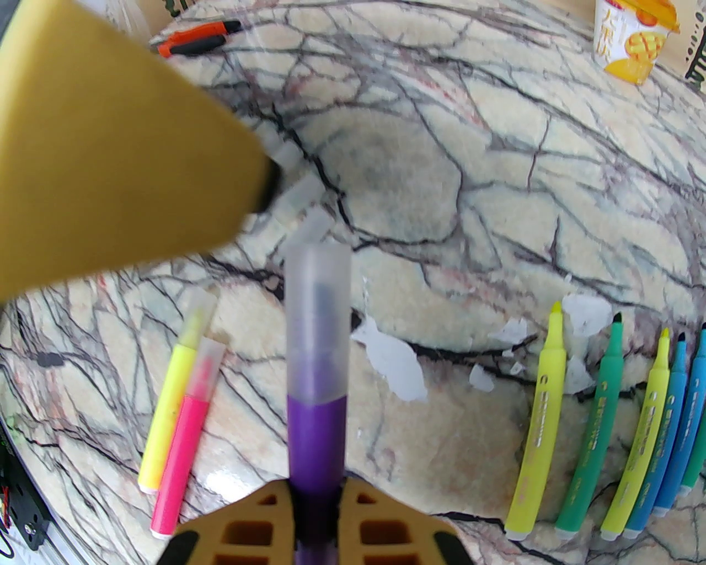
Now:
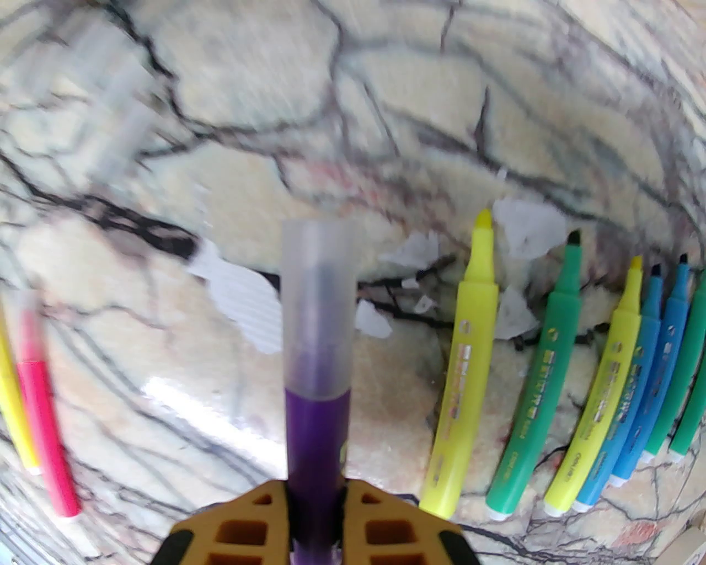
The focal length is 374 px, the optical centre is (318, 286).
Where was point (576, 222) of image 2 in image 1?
[619, 307]
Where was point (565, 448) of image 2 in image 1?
[616, 483]
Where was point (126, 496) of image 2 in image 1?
hidden
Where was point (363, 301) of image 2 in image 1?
[476, 365]
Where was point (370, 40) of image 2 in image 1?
[481, 181]
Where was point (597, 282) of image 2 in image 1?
[636, 351]
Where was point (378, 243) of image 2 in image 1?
[487, 325]
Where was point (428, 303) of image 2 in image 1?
[519, 367]
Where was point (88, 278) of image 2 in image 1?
[259, 333]
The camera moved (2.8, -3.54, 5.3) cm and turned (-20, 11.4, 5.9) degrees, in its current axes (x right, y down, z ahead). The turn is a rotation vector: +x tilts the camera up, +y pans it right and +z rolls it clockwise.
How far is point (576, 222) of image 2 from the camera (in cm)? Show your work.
Match in image 1: (619, 307)
Lens distortion: too large to triangulate
Depth ≈ 12.4 cm
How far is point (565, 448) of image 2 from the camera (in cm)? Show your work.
Match in image 1: (616, 483)
Lens distortion: too large to triangulate
Depth ≈ 12.6 cm
